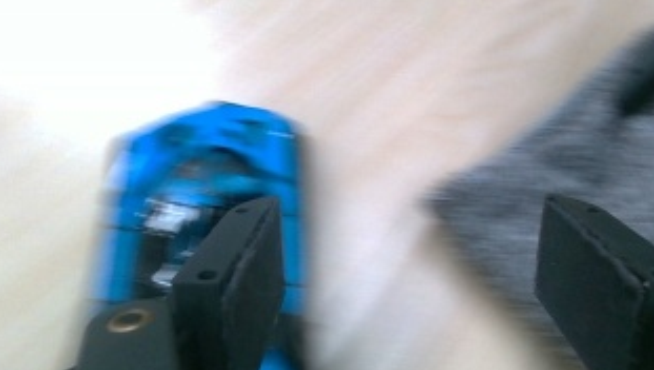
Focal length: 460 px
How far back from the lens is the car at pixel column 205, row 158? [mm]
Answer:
171 mm.
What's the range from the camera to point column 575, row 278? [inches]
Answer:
3.0 in.
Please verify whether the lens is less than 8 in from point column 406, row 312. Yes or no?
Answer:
Yes.
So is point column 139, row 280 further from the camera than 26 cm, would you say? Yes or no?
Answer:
No.
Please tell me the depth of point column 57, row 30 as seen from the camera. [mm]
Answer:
257 mm.
